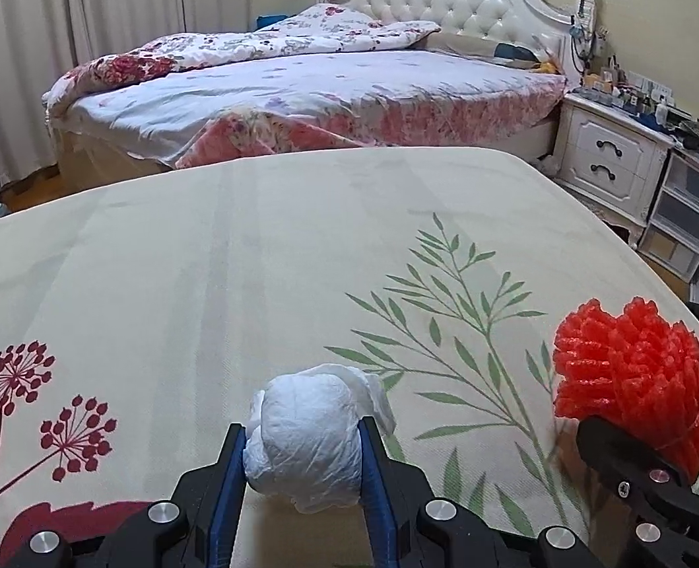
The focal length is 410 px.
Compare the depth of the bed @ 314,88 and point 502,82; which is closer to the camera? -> bed @ 314,88
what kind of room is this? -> A bedroom
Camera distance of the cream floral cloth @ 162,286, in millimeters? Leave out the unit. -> 220
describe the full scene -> Black and blue gripper jaws hold a wad of white tissue above a cream cloth printed with green leaves and dark red flowers, and a bright red textured object sits at the right by another black mechanical part. Behind that is an unmade bed with floral bedding and a tufted white headboard. A white nightstand covered in small items stands to the right of the bed, and pale curtains hang on the left.
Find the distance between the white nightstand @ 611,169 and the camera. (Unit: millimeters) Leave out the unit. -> 1485
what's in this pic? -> A gripper is holding a crumpled white tissue wad over a cream surface with a leafy print, with a bed in the background.
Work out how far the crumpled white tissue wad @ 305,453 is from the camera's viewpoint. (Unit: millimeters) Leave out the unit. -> 95
